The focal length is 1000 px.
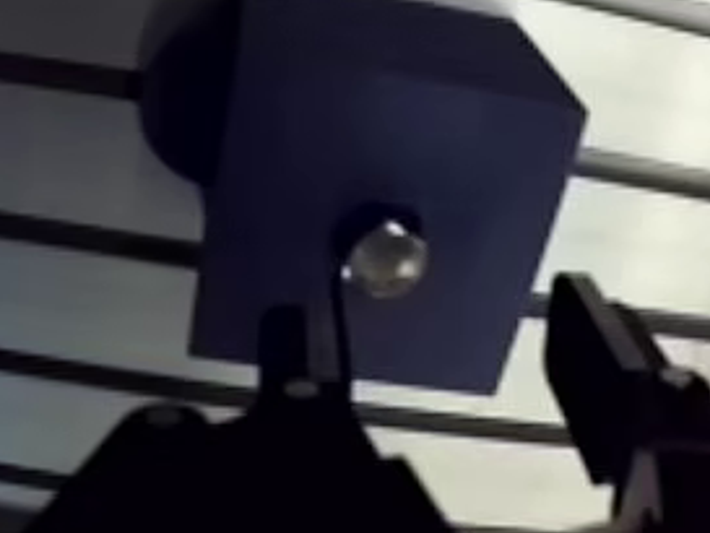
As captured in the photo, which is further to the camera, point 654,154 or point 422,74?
point 654,154

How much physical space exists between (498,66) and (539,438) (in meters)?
0.167

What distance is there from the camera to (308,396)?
0.135 metres

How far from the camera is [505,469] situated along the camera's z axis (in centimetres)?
34.6

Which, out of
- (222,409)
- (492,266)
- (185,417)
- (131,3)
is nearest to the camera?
(185,417)

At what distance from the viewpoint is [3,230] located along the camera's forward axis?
28.8 centimetres

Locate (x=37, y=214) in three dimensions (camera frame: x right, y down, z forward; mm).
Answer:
(-93, -15, 283)

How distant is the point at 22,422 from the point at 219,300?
14.0 centimetres

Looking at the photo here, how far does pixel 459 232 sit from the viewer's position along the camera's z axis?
0.215m

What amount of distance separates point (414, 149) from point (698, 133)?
0.401 feet

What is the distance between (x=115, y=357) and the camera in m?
0.310

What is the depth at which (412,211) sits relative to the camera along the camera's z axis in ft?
0.694

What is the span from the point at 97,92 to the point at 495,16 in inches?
4.39

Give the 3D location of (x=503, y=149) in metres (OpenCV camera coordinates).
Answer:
(0.031, -0.024, 0.207)

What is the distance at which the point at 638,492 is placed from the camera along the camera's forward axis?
125mm

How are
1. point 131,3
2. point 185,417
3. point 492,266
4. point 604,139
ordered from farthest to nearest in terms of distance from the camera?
point 604,139, point 131,3, point 492,266, point 185,417

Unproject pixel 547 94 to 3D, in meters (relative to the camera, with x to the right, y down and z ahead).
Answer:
(0.041, -0.036, 0.207)

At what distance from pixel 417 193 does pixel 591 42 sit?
9.3 cm

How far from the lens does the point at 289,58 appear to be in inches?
7.67

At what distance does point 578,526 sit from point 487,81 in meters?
0.216

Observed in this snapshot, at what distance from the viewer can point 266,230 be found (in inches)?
8.31

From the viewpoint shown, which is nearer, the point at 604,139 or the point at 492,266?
the point at 492,266

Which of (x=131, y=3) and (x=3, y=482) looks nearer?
(x=131, y=3)
